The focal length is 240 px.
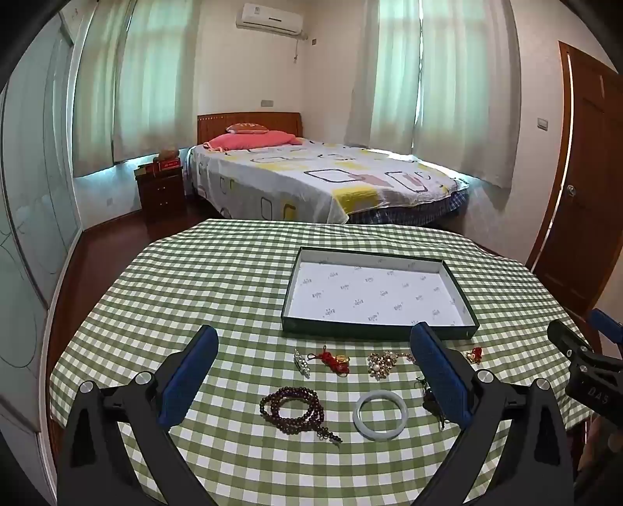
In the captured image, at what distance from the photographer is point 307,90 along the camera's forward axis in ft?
8.180

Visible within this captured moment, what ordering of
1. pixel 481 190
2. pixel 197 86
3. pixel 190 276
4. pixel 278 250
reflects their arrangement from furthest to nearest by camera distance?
pixel 197 86 > pixel 481 190 > pixel 278 250 > pixel 190 276

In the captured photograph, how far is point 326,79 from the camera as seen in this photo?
2.222 m

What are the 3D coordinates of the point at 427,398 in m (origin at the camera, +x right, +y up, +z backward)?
(0.153, -0.187, -0.258)

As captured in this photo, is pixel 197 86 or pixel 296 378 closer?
pixel 296 378

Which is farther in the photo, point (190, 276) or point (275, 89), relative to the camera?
point (275, 89)

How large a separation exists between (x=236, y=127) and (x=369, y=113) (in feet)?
4.371

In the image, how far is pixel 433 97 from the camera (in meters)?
1.429

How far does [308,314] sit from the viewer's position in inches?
15.37

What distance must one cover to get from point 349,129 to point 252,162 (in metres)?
1.412

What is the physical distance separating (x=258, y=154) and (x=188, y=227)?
85.2cm

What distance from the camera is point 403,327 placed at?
330mm

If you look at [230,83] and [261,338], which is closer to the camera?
[261,338]

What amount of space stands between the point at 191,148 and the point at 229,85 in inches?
34.90

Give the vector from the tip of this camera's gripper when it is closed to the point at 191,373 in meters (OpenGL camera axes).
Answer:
(-0.048, -0.010, 0.053)

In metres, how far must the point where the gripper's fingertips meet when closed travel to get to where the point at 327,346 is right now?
0.231

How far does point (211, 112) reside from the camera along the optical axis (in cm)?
205.7

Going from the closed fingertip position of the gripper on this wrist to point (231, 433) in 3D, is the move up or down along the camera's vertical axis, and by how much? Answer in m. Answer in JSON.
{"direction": "down", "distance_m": 0.166}

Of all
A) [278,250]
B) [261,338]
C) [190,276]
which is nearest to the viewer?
[261,338]

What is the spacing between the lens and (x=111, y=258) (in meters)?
1.348

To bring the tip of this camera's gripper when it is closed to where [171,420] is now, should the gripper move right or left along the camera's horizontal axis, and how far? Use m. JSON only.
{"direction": "left", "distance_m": 0.048}

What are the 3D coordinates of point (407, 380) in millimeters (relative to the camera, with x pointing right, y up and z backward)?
(131, -167, -287)

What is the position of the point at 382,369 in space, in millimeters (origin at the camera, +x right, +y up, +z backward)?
(95, -152, -300)

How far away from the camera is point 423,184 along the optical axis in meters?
1.277

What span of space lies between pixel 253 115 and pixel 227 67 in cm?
70.9

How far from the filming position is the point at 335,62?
6.670 ft

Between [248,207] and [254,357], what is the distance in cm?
104.0
